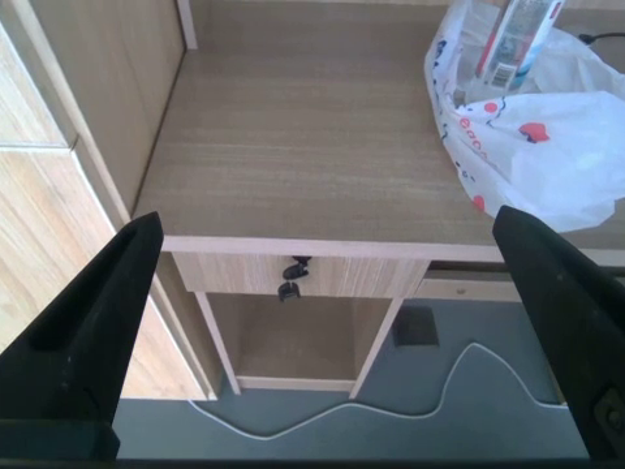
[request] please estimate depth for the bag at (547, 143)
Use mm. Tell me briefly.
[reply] Measured from the camera, the bag at (547, 143) is 386 millimeters away.
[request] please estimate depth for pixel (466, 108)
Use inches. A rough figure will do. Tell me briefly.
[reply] The z-distance from the camera to pixel (466, 108) is 17 inches.
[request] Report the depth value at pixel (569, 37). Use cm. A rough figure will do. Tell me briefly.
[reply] Looking through the camera, pixel (569, 37) is about 55 centimeters away.
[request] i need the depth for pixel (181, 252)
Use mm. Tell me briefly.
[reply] Pixel (181, 252) sits 464 millimeters from the camera.
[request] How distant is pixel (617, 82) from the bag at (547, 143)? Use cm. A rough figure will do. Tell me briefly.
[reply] Measured in 3D, the distance from the bag at (547, 143) to pixel (617, 82) is 22 centimeters.
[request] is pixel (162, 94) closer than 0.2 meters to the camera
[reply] No
